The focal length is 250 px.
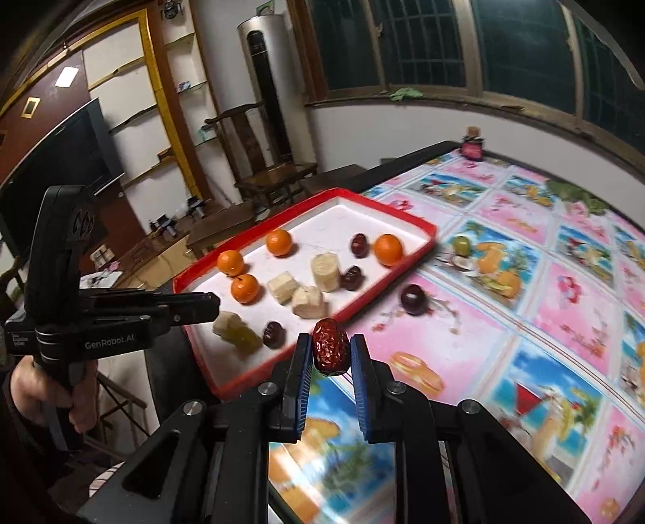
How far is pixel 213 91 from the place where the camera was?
1309 mm

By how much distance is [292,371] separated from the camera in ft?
0.29

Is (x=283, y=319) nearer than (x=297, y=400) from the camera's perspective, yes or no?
No

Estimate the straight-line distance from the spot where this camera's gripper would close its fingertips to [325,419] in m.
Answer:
0.09

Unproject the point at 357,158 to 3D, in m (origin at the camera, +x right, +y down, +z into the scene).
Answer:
(0.224, -0.933, 1.786)

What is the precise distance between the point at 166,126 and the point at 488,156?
1.99m

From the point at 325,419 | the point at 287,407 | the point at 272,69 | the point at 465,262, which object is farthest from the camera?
the point at 272,69

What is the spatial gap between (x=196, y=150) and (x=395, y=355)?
2047 mm

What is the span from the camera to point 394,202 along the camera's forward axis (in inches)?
15.67

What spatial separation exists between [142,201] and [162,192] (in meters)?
0.19

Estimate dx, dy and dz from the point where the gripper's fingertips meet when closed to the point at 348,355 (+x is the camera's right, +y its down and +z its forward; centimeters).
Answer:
(0.8, 0.1, -1.5)

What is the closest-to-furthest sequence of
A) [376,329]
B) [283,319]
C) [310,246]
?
[376,329] → [283,319] → [310,246]

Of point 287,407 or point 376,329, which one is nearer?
point 287,407

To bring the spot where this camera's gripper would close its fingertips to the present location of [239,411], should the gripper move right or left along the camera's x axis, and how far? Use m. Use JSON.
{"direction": "left", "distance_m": 0.029}

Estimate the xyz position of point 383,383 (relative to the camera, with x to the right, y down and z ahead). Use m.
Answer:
(0.020, 0.039, 0.085)

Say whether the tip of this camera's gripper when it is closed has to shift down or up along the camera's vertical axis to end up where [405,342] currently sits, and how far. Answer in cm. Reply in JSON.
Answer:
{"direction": "down", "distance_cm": 2.2}

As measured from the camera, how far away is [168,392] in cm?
20.0

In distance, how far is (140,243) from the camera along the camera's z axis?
61.51 inches

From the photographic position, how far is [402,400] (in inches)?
2.88

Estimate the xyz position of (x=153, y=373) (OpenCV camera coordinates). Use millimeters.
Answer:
(-205, 112, 220)

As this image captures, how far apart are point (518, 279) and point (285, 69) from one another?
208.3 cm

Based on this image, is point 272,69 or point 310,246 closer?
point 310,246

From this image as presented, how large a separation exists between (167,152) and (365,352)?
6.830ft

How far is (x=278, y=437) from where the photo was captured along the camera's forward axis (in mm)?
66

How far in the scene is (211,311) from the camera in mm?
183

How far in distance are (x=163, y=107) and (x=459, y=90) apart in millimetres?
1994

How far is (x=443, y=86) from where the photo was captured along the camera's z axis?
109.3 cm
